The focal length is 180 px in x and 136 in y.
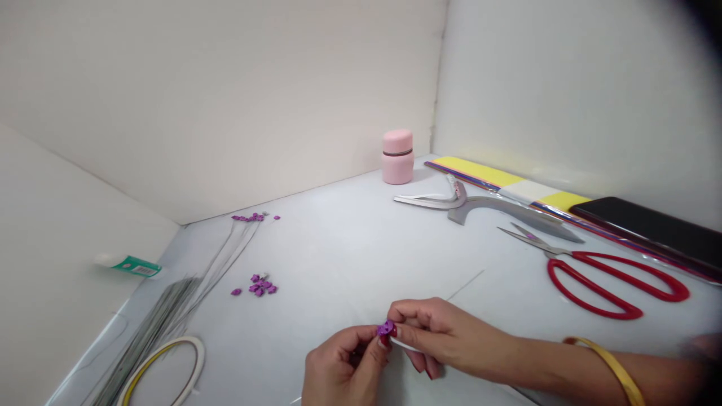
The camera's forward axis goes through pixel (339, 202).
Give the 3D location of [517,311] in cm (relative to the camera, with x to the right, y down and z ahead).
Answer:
(20.8, 16.9, 20.5)

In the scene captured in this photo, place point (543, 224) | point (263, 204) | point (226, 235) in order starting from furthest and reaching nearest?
point (263, 204) > point (226, 235) > point (543, 224)

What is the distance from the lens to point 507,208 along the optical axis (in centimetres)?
33.7

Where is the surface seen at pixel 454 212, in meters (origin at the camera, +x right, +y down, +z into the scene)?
(0.224, 0.025, 0.343)

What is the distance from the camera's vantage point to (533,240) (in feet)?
0.913

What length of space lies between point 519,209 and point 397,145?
0.288 metres

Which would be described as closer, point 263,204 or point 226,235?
point 226,235

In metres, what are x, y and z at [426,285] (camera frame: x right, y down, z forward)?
(0.122, 0.154, 0.247)

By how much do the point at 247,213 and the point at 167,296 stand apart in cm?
24.9

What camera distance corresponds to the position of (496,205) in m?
0.345

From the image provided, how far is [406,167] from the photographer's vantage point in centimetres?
44.2

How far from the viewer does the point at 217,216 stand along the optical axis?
0.494 m

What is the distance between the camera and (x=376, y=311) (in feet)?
0.750

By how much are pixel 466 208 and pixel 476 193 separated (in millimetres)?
61

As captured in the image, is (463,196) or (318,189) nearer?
(463,196)

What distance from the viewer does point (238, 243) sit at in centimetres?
38.7

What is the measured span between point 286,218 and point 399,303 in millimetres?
325

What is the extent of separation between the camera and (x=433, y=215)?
1.172 ft

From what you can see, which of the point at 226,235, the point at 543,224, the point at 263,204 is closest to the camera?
the point at 543,224

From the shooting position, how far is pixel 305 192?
1.727 ft

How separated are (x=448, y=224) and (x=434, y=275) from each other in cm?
13.4

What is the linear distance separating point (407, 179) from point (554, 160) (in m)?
0.278

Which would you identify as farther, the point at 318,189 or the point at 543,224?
the point at 318,189
